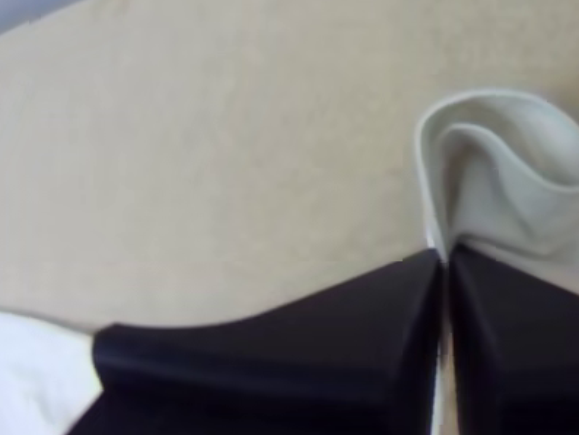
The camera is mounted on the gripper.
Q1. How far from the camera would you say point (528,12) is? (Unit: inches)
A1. 5.7

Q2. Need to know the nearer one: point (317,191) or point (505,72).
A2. point (505,72)

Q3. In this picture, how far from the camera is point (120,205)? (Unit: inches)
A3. 8.7

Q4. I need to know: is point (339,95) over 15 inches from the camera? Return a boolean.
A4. false

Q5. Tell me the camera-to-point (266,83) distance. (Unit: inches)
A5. 7.5

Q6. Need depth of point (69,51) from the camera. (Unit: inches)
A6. 10.5

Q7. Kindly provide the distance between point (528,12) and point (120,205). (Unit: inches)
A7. 7.4

